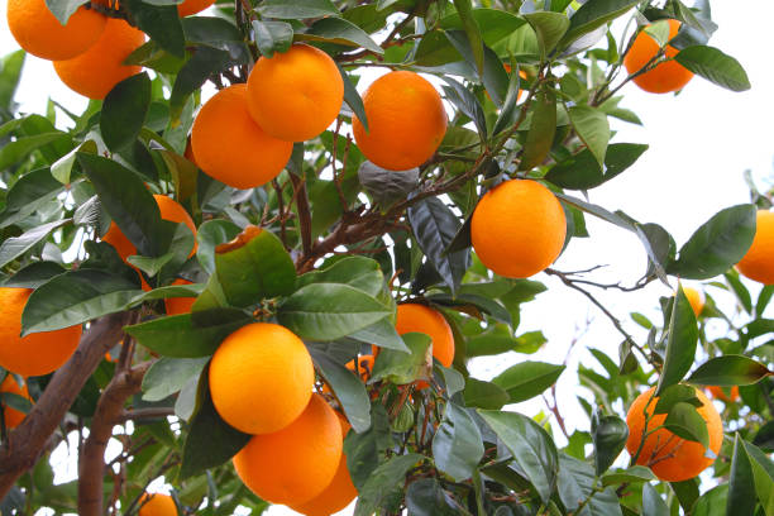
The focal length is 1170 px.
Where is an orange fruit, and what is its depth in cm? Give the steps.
Pixel: (261, 378)
Edges: (247, 433), (276, 324)
Apparent size = √((276 - 247)² + (433 - 324)²) = 113 px
True size ≈ 7.4 cm
Distance = focal length × true size / apparent size = 1170 × 7.4 / 113 = 76.6 cm
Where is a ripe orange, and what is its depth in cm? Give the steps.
Pixel: (294, 455)
Edges: (252, 491), (338, 419)
Apparent size = √((338 - 252)² + (491 - 419)²) = 112 px
True size ≈ 8.0 cm
Distance = focal length × true size / apparent size = 1170 × 8.0 / 112 = 83.6 cm
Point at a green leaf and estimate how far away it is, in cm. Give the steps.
Pixel: (189, 331)
Edges: (137, 340), (252, 320)
Apparent size = √((252 - 137)² + (340 - 320)²) = 117 px
True size ≈ 8.1 cm
Distance = focal length × true size / apparent size = 1170 × 8.1 / 117 = 81.0 cm
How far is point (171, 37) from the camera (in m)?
0.871
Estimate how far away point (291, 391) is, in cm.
76.4
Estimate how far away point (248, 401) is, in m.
0.761
